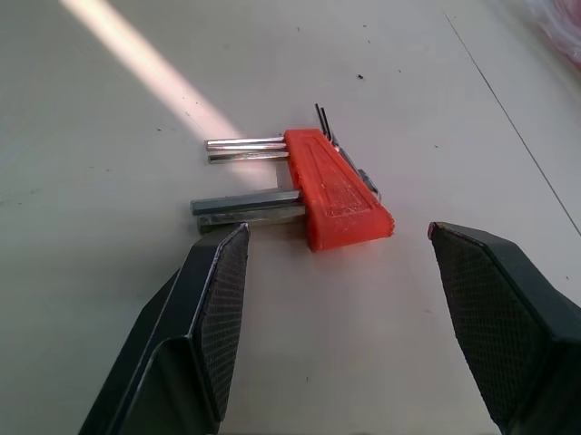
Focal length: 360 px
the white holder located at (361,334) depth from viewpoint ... Not in view.
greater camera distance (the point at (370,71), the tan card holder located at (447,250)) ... No tan card holder in this image.
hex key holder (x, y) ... (337,188)
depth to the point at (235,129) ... 13.7 cm.
